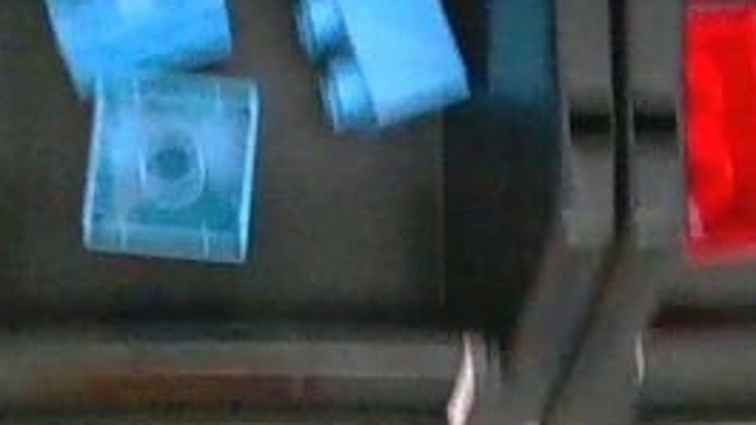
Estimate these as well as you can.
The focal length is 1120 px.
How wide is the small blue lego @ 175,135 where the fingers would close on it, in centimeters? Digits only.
3.3
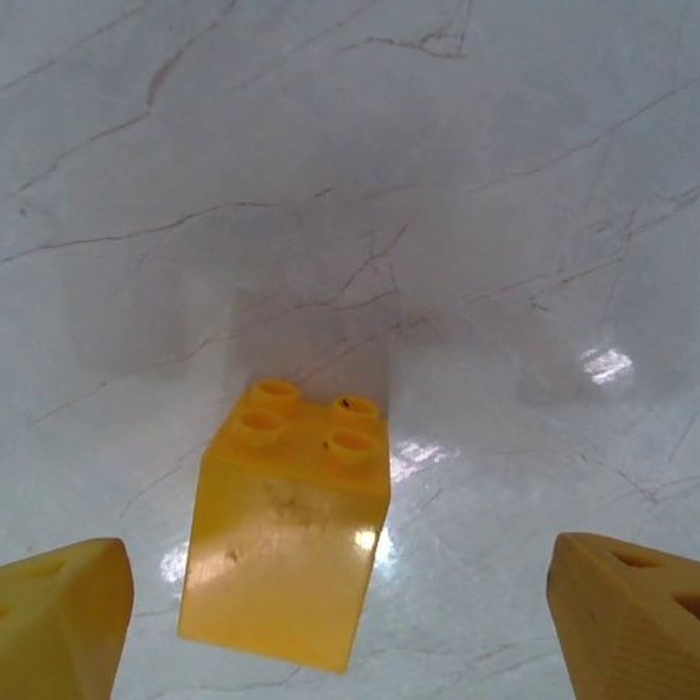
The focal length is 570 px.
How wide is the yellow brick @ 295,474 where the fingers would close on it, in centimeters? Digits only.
3.1
